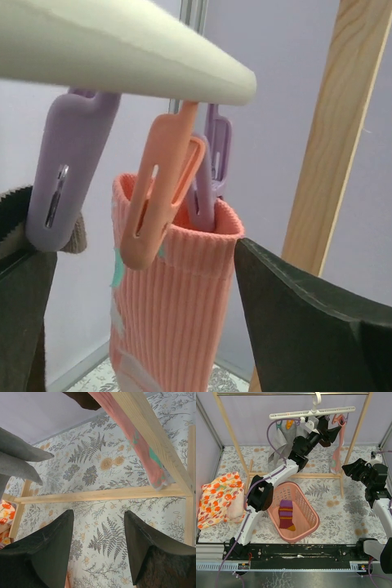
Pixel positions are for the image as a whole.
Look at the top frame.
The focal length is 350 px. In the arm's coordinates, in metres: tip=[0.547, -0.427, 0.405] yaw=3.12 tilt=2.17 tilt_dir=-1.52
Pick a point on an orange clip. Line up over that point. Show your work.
Orange clip: pixel (163, 196)
Going straight down, the gripper lands at: (146, 244)
Error right in the image ≈ 0.003 m
Error up in the image ≈ -0.008 m (as if seen from straight overhead; perspective puts the point's pixel above the landing spot)
Image right, in the arm's axes = (cos(yaw), sin(yaw)) = (cos(3.12), sin(3.12)) = (-1.000, 0.022)
Image up, in the arm's axes = (-sin(yaw), cos(yaw)) = (-0.022, -1.000)
Move = error right × image right + error up × image up = 0.003 × (-1.000, 0.022) + (-0.008) × (-0.022, -1.000) = (-0.003, 0.008) m
Goal = tip + move = (0.547, -0.427) + (-0.003, 0.008) = (0.544, -0.419) m
Length of the move = √((-0.003)² + 0.008²) = 0.009 m
Lined up before moving (within 0.02 m)? 0.009 < 0.02, so yes
